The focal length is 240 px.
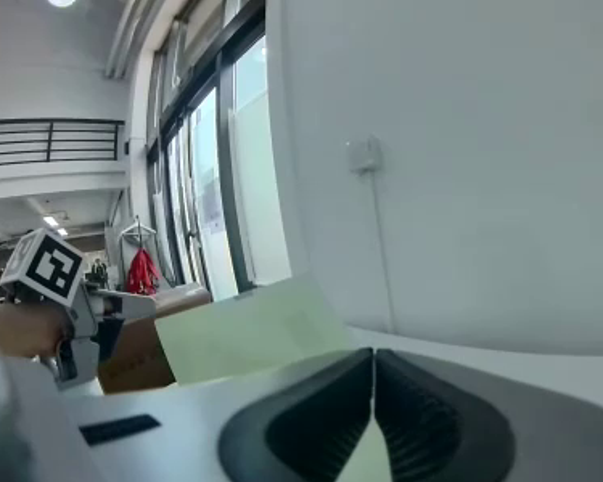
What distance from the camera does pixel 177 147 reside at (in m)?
2.584

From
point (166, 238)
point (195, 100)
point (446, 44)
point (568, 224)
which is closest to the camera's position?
point (568, 224)

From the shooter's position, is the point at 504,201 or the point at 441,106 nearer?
the point at 504,201

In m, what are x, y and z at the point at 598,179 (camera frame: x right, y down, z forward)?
(0.543, -0.115, 0.219)

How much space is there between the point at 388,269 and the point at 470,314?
0.801 feet

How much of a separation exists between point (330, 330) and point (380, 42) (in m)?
0.752

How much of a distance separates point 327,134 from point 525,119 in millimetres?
549

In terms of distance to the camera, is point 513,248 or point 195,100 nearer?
point 513,248

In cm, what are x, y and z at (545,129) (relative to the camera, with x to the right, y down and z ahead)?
(46.5, -22.7, 28.4)

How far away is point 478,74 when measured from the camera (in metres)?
0.364

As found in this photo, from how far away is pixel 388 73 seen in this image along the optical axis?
528 mm

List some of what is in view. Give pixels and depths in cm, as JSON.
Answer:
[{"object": "folder", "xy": [256, 328], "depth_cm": 42.6}]

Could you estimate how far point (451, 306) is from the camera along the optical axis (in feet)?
1.639

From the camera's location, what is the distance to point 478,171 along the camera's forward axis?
16.06 inches

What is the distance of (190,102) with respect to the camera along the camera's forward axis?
2313 millimetres

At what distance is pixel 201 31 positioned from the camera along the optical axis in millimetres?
2286

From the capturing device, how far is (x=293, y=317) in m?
0.464

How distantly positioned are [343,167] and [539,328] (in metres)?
0.664
